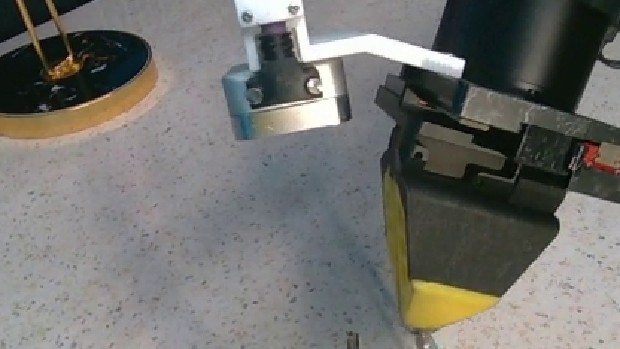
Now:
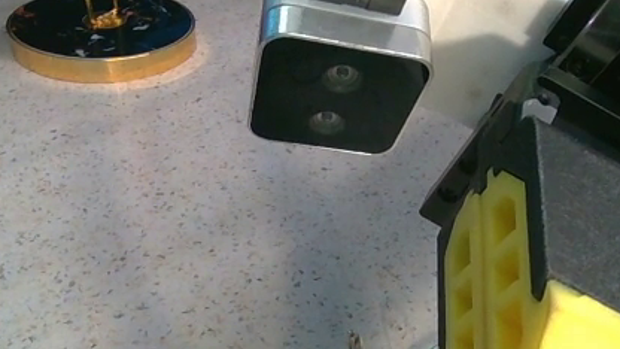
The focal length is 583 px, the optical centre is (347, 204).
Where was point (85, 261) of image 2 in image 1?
[83, 319]
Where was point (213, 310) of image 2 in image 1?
[215, 343]
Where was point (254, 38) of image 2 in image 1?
[213, 53]
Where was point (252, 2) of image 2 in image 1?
[206, 17]
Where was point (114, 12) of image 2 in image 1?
[69, 59]
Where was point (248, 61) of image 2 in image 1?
[211, 80]
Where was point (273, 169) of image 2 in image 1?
[252, 185]
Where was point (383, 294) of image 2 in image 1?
[380, 292]
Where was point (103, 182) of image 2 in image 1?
[88, 235]
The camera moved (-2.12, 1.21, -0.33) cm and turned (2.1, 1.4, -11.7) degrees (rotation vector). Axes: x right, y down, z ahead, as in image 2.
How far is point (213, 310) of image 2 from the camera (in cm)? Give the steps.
Same point in image 1: (215, 343)
Lens distortion: small
Without the rotation = (215, 343) rotated by (-2.1, -1.4, 11.7) degrees = (171, 335)
Disparity in x = 171 − 213 = -42 px
Pixels from centre = 171 − 347 = -176 px
Depth = (focal length × move right − pixels from centre × move ahead) / disparity = (583 × (-2.12) − (-176) × (-0.33)) / (-42) = (-1235.96 − 58.08) / (-42) = -1294.04 / (-42) = 30.8 cm
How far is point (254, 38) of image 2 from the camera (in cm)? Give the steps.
Same point in image 1: (213, 53)
Lens distortion: small
Without the rotation = (213, 53) rotated by (-2.1, -1.4, 11.7) degrees = (231, 49)
Disparity in x = 231 − 254 = -23 px
Pixels from centre = 231 − 347 = -116 px
Depth = (focal length × move right − pixels from centre × move ahead) / disparity = (583 × (-2.12) − (-116) × (-0.33)) / (-23) = (-1235.96 − 38.28) / (-23) = -1274.24 / (-23) = 55.4 cm
